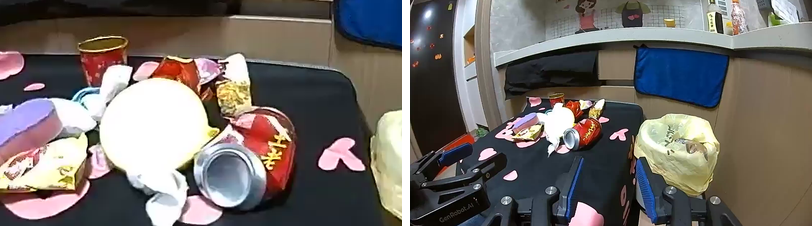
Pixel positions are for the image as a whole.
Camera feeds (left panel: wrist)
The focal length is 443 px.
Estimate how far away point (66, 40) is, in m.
0.703
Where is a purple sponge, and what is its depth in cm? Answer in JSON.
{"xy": [16, 136], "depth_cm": 44.3}
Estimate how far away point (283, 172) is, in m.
0.382
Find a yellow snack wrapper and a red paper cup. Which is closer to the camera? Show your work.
Yellow snack wrapper: at (37, 169), depth ≈ 41.8 cm
Red paper cup: at (103, 57), depth ≈ 54.7 cm
Compare the depths: 41.8 < 54.7
Closer: yellow snack wrapper
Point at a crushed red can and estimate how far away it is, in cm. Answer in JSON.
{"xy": [250, 161], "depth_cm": 36.2}
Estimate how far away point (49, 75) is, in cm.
70.2
